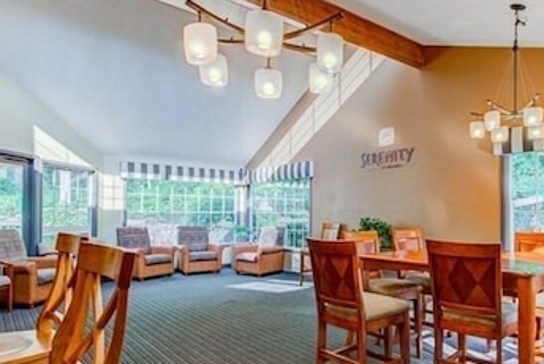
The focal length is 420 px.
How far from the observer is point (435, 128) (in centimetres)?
547

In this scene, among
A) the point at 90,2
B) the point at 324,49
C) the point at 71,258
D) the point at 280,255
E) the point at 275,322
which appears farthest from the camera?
the point at 280,255

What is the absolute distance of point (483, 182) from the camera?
477 centimetres

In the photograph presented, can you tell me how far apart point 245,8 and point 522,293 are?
14.2ft

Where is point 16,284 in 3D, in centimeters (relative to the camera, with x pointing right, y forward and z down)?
(-296, 543, 124)

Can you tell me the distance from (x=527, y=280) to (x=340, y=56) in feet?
6.07

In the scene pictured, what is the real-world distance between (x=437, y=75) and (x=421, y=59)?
1.12 ft

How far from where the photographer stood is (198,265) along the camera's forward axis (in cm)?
835

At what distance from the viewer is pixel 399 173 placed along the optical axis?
603 centimetres

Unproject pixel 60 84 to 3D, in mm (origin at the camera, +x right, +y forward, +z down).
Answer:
(-2878, 6621, -1315)

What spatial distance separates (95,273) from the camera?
1.32 meters

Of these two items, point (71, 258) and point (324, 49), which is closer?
point (71, 258)

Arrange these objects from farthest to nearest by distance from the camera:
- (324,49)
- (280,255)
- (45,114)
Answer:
(280,255)
(45,114)
(324,49)

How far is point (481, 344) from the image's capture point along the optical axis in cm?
340

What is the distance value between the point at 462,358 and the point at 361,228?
12.7ft

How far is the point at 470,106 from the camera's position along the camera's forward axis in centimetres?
498

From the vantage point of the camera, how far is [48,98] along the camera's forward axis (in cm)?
684

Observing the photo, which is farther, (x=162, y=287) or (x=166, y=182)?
(x=166, y=182)

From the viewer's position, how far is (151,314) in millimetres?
5109

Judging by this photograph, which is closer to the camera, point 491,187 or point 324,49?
point 324,49

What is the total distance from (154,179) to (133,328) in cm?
487

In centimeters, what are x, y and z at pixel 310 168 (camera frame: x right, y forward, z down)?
(76, 778, -22)

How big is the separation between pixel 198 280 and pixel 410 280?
4.80 m
